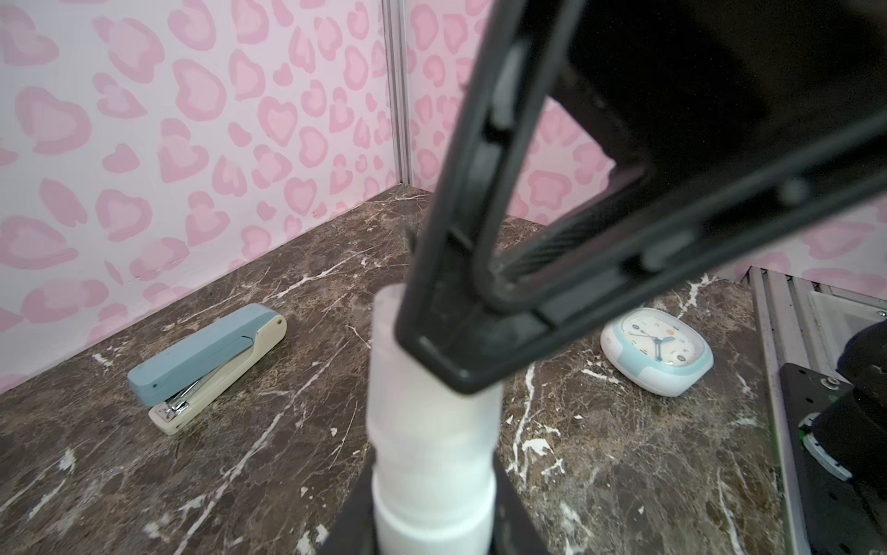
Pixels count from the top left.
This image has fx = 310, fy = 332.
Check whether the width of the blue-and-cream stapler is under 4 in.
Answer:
Yep
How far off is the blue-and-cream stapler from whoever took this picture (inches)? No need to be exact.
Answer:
12 in
